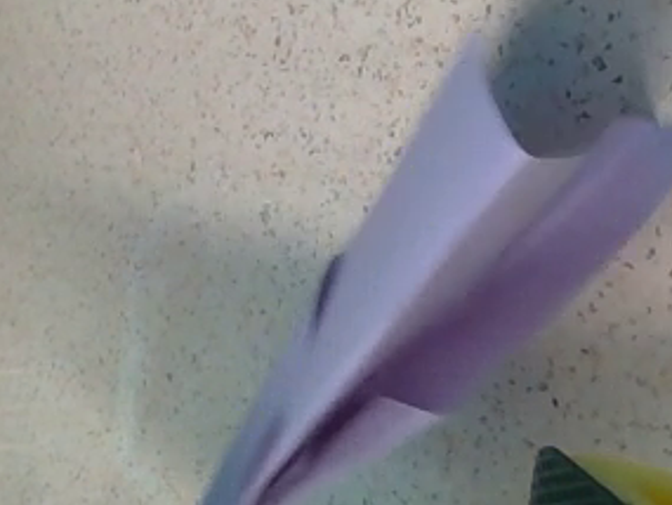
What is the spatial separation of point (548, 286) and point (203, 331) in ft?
0.655

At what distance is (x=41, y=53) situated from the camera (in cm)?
58.1

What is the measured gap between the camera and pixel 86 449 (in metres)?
0.539

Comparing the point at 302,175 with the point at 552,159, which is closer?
the point at 552,159

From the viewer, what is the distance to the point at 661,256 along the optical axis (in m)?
0.247

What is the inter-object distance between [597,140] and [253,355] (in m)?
0.190

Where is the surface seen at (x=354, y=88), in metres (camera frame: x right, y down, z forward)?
(0.007, -0.060, 0.338)

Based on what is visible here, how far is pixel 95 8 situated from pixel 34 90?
0.105 meters

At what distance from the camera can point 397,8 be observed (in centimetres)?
31.8

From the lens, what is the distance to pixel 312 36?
1.169 ft

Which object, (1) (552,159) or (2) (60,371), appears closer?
(1) (552,159)

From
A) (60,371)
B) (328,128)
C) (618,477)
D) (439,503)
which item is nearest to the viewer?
(618,477)

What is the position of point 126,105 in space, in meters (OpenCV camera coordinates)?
(-0.113, -0.079, 0.486)

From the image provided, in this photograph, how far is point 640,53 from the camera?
0.812ft

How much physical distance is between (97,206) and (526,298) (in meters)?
0.308

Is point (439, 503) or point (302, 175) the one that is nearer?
point (439, 503)

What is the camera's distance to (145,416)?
480 millimetres

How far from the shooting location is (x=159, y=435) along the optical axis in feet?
1.538

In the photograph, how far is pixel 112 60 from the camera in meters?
0.498

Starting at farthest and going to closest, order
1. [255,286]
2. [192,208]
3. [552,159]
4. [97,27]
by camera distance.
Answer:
1. [97,27]
2. [192,208]
3. [255,286]
4. [552,159]

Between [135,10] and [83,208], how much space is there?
126 millimetres

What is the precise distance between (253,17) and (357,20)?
69mm

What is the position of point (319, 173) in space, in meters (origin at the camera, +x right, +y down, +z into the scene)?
(-0.007, -0.031, 0.357)
